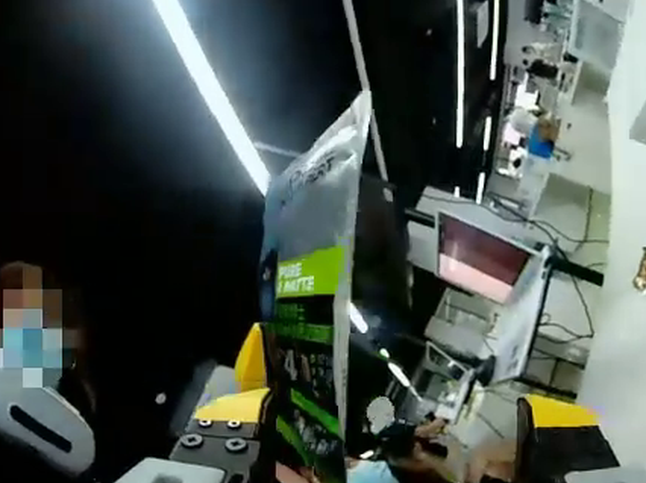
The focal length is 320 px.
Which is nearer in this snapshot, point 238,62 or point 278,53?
point 238,62

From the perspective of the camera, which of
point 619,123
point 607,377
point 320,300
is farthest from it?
point 619,123

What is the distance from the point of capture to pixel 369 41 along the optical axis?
2784 millimetres

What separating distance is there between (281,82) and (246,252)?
1.466m

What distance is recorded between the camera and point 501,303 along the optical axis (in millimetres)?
797

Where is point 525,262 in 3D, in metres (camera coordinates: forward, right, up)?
(0.566, 0.415, -0.043)

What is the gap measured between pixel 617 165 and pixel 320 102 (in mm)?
2662

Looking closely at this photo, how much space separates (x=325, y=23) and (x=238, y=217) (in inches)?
72.63

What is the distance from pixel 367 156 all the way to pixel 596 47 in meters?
2.898

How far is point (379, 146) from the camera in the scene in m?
3.798

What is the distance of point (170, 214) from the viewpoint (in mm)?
2099

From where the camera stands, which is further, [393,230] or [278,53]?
[278,53]

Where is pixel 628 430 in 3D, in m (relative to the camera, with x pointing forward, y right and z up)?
(0.173, 0.310, -0.205)

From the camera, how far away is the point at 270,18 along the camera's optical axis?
1.984 m

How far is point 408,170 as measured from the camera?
4642mm

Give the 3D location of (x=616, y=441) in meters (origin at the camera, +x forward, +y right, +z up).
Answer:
(0.185, 0.310, -0.227)

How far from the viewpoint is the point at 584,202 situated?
2.818m

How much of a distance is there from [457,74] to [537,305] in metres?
5.348

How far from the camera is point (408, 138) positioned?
167.73 inches

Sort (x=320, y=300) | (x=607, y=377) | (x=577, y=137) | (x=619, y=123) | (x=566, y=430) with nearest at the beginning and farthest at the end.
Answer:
(x=566, y=430) < (x=320, y=300) < (x=607, y=377) < (x=619, y=123) < (x=577, y=137)

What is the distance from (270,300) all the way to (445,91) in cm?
537.9

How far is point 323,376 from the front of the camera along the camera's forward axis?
0.118 m
